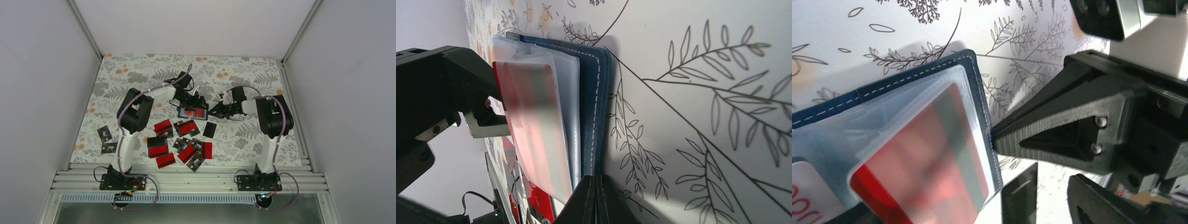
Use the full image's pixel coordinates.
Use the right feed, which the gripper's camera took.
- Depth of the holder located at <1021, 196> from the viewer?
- It's 18.2 centimetres away.
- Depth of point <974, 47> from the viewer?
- It's 11.3 centimetres away.
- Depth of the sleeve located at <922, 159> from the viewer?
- It's 8.8 centimetres away.
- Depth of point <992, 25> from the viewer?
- It's 12.0 centimetres away.
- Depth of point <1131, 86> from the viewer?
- It's 10.5 centimetres away.
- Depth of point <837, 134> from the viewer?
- It's 7.3 centimetres away.
